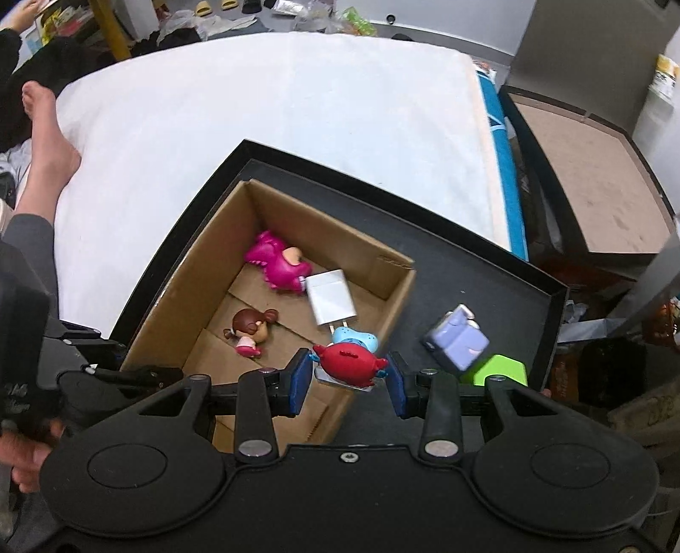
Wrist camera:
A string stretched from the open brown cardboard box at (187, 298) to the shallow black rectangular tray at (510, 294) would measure 0.33 m.
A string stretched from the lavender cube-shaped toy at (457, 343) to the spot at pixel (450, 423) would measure 0.22 m.
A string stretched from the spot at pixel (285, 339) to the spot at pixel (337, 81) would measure 0.41 m.
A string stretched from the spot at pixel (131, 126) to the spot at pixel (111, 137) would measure 0.05 m.
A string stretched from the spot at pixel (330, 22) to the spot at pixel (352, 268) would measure 1.46 m.
